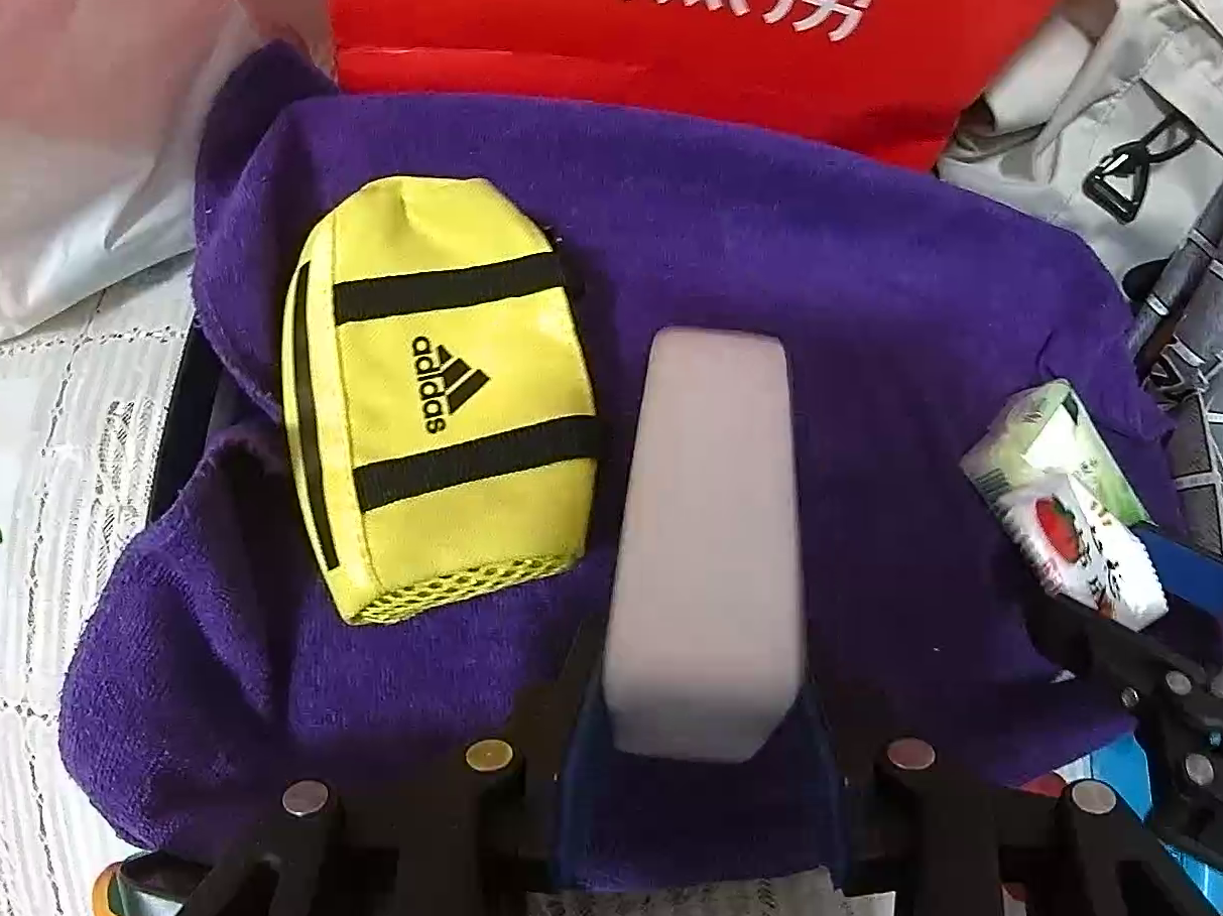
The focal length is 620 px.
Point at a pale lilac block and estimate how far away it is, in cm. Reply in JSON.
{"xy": [707, 547], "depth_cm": 10.3}
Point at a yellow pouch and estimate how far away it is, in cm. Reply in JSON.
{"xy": [435, 396], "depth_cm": 13.6}
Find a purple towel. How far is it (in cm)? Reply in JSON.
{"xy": [808, 265], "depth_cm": 20.9}
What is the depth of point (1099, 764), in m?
0.18
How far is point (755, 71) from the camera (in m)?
0.17
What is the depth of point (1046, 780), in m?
0.17
